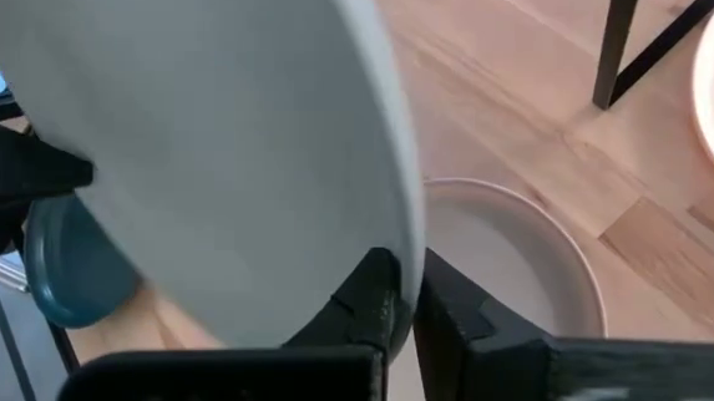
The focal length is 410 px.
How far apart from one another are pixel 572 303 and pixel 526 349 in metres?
0.24

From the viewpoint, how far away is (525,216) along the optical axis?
0.885 ft

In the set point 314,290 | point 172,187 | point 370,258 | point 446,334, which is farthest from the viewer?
point 172,187

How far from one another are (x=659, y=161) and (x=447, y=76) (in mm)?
150

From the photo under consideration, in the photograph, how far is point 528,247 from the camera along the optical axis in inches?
10.51

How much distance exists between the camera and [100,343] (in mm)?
431

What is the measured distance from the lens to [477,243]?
0.28 meters

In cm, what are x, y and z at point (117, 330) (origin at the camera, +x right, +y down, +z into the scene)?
(-25.0, 13.6, 42.3)

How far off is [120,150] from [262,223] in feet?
0.26

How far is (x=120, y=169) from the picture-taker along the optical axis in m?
0.18

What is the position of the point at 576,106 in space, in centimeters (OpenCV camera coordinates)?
(14.7, -6.3, 26.7)

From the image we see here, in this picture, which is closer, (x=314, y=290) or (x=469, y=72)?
(x=314, y=290)

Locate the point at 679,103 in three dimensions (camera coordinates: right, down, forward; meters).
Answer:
(0.197, -0.059, 0.243)

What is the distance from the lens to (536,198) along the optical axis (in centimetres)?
27.1

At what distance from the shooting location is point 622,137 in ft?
0.83

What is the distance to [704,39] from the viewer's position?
0.746ft

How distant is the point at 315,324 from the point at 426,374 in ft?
0.10

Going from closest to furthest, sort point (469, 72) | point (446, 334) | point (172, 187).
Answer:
1. point (446, 334)
2. point (172, 187)
3. point (469, 72)

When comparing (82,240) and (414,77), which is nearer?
(414,77)

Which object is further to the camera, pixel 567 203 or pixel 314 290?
pixel 567 203

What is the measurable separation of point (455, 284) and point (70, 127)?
0.601 feet

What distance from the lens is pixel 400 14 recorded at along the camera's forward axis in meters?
0.33

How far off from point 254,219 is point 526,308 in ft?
0.65
